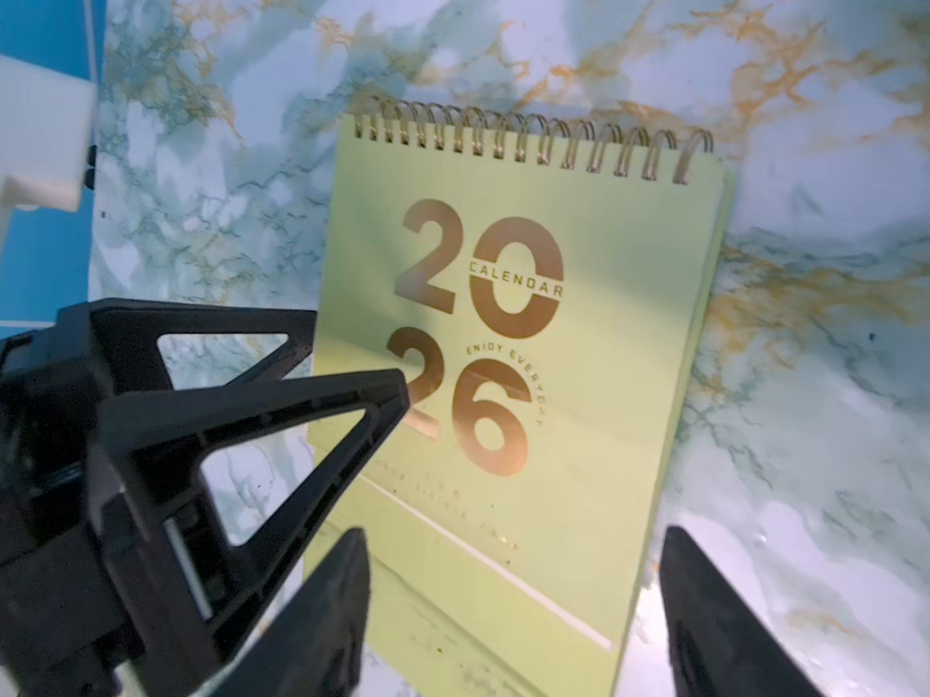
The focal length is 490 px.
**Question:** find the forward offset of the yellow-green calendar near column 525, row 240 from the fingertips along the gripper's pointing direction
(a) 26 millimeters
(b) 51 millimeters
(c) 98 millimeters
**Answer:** c

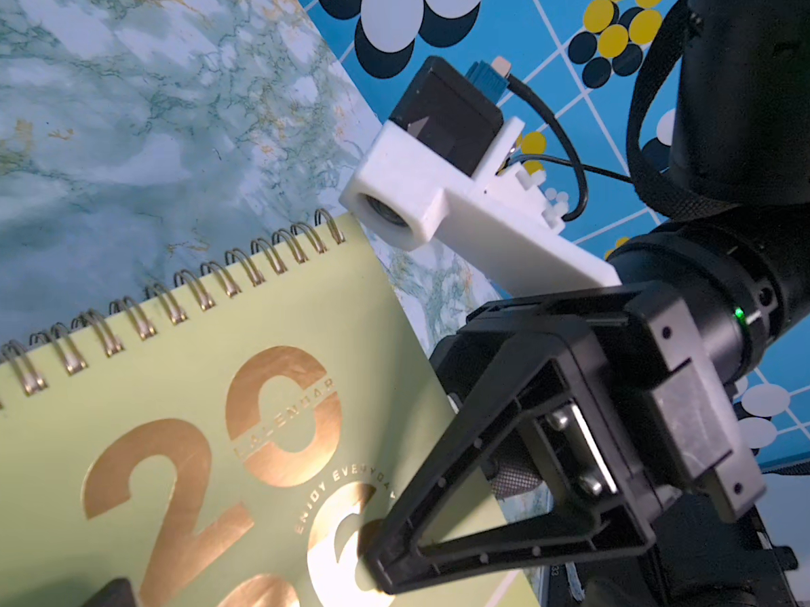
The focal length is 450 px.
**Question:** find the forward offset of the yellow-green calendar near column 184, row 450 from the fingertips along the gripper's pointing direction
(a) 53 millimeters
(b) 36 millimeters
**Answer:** b

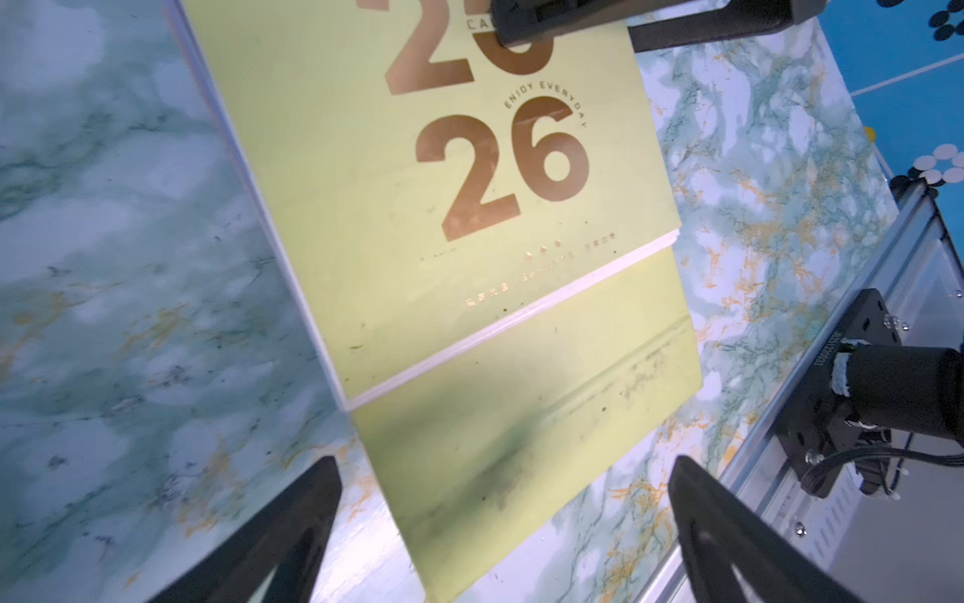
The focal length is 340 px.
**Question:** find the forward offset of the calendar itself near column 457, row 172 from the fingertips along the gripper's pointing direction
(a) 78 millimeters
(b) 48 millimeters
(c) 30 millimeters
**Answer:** b

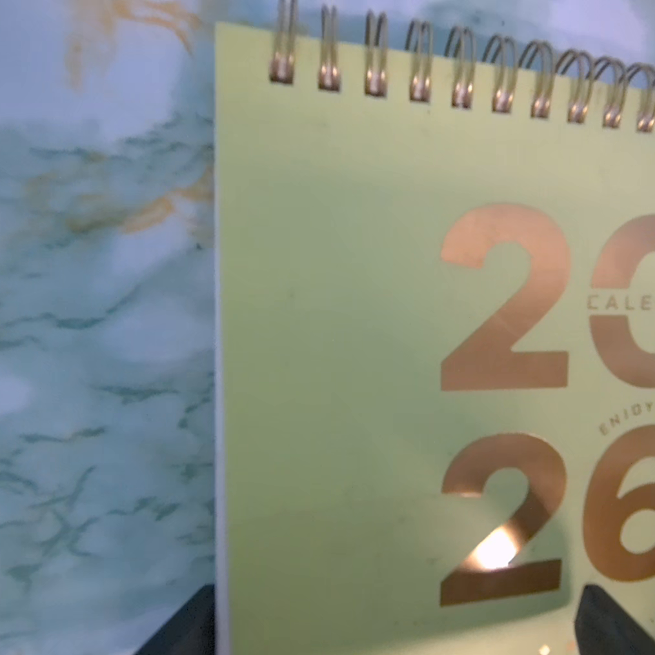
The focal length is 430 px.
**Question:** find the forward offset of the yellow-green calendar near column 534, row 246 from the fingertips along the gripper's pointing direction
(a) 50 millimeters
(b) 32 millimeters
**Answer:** b

